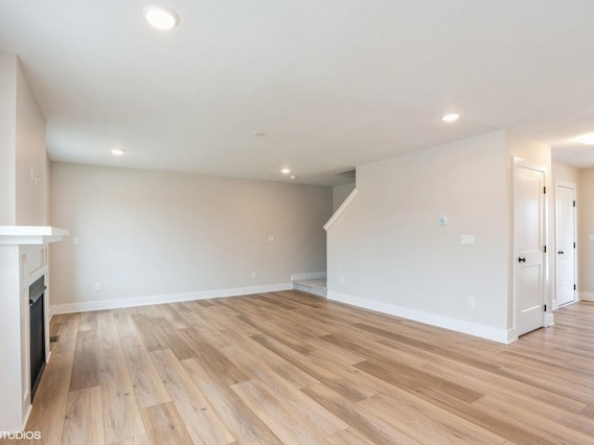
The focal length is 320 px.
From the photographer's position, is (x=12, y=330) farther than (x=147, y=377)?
No

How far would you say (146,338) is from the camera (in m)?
3.96

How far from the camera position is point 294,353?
3483 millimetres

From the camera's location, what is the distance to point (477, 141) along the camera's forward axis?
4052 mm

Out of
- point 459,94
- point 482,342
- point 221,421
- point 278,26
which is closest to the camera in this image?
point 278,26

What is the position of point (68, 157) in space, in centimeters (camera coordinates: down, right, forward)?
(-102, -356, 486)

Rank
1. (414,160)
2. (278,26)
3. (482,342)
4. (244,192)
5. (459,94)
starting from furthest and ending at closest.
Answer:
(244,192), (414,160), (482,342), (459,94), (278,26)

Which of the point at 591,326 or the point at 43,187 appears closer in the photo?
the point at 43,187

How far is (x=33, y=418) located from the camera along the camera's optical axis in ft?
7.29

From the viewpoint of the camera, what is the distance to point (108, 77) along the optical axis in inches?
96.1

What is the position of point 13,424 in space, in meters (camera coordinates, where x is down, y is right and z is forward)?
(1.30, -1.83, 2.00)

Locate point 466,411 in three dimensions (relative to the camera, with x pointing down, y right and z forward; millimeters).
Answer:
(1374, 1236, 2353)

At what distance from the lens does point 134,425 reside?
2159mm

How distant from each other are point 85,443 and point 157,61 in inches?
101

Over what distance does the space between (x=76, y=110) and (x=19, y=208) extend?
137 centimetres

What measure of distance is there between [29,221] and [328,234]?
4753 mm

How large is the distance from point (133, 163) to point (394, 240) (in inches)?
178

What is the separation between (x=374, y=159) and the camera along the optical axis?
525cm

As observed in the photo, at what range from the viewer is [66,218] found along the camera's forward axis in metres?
5.25

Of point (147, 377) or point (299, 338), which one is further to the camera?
point (299, 338)

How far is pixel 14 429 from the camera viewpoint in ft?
6.57

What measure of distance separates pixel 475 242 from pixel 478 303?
754 mm

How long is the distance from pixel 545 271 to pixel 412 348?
2.37m
